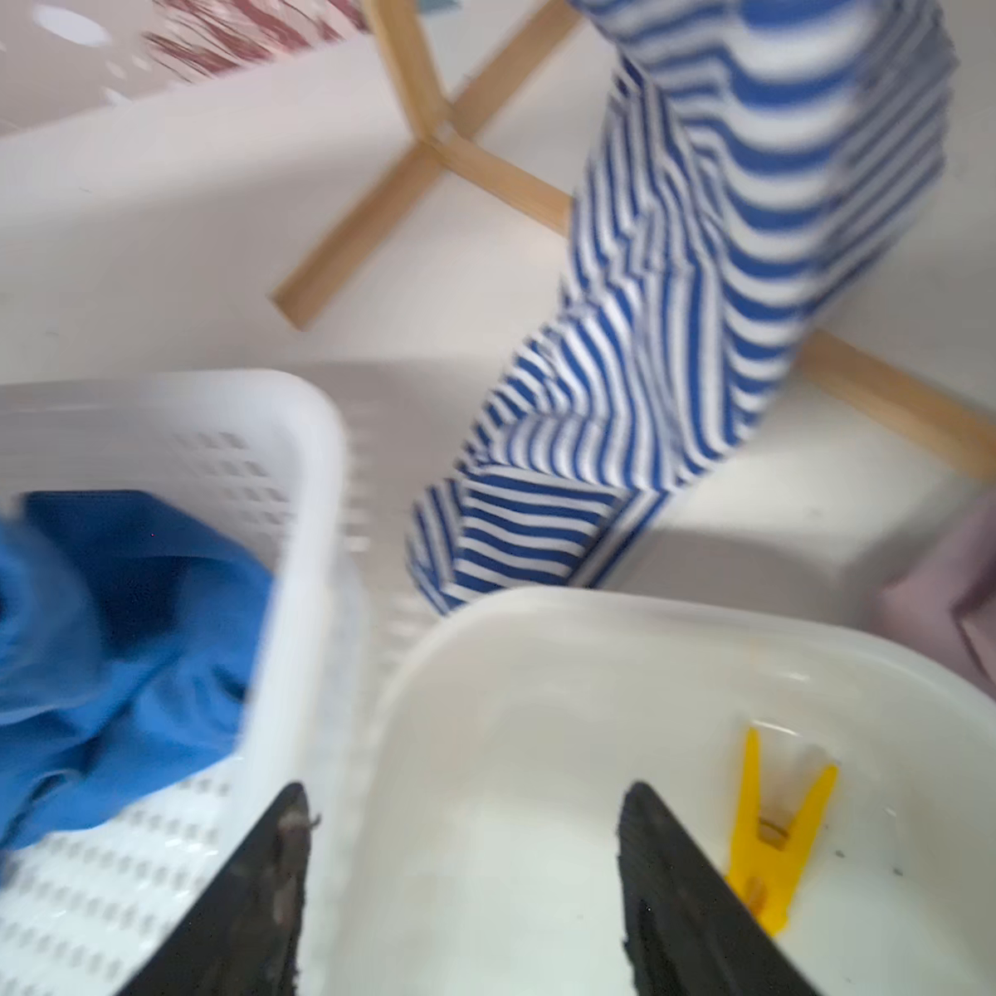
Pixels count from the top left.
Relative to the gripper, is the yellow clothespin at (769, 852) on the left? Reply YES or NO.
NO
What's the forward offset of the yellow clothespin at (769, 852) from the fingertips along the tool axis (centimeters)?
4 centimeters
